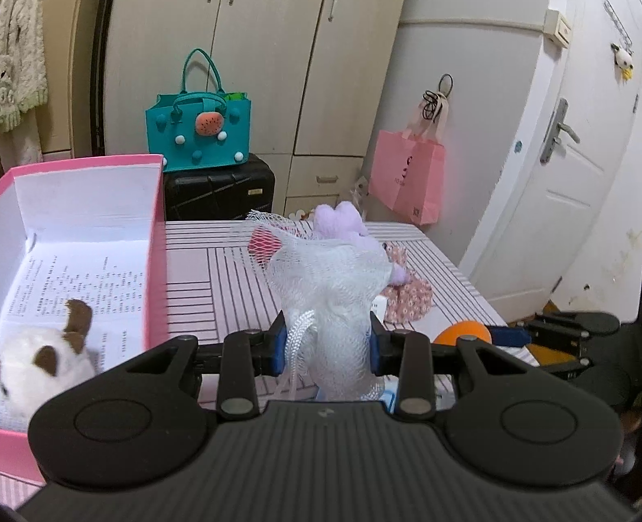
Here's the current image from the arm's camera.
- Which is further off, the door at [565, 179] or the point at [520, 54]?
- The door at [565, 179].
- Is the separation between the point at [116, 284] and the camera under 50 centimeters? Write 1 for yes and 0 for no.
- 1
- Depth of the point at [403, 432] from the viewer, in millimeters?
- 51 millimeters.
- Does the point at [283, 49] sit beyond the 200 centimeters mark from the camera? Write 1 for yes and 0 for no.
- 0
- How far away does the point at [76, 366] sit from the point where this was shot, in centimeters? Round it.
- 14 centimeters.
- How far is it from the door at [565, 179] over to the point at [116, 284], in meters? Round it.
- 1.26 meters.
